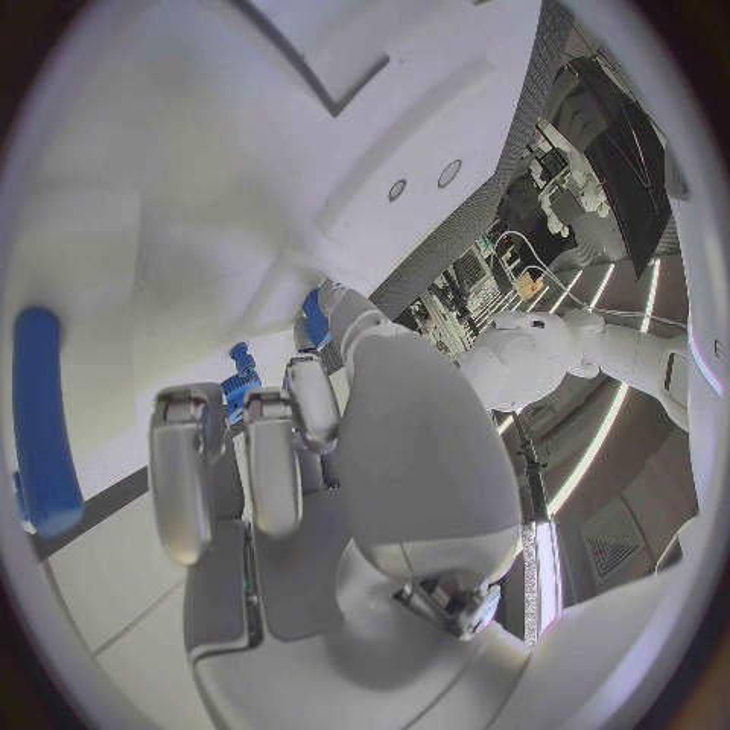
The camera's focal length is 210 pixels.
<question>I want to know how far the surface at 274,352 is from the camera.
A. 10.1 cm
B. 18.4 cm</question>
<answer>B</answer>
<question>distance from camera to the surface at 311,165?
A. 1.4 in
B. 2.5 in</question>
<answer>B</answer>
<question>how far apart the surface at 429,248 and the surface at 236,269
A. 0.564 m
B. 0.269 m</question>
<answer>B</answer>
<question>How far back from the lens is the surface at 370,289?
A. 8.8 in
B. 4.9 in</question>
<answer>A</answer>
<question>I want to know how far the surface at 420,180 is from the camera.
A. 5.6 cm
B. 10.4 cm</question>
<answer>B</answer>
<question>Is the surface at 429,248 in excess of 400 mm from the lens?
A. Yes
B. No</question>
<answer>B</answer>
